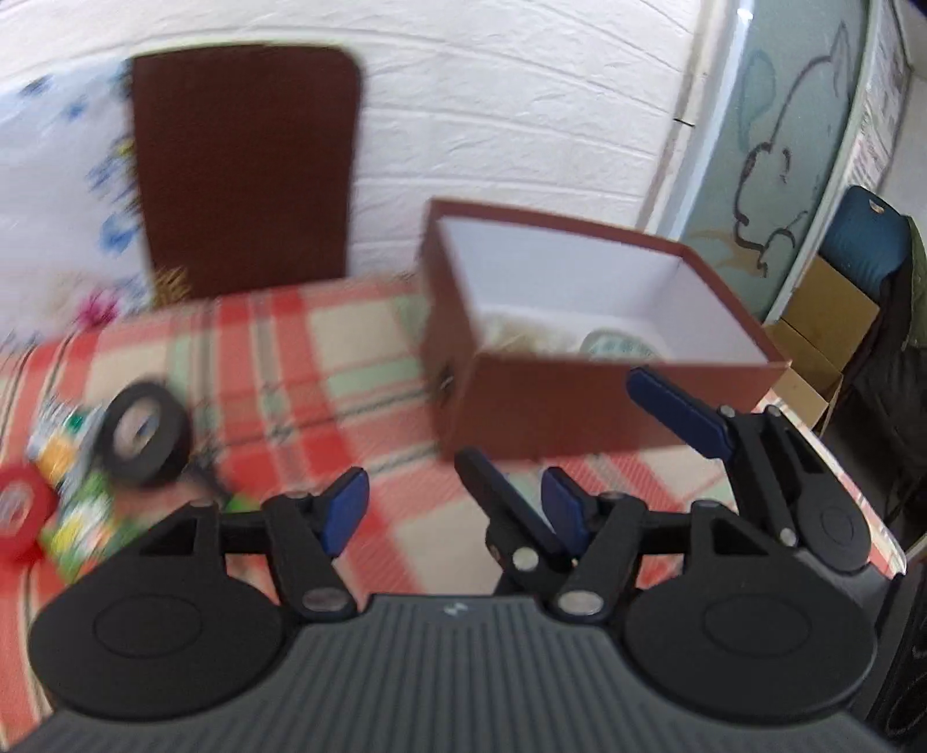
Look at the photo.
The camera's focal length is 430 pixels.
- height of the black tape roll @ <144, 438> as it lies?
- 3.2 centimeters
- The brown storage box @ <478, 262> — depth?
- 37.8 centimeters
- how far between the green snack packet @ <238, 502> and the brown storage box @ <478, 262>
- 27.7 centimeters
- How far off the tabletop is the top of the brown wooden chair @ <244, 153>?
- 22.0 centimeters
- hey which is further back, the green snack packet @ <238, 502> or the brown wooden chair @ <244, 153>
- The brown wooden chair
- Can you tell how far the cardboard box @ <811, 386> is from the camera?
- 111.1 centimeters
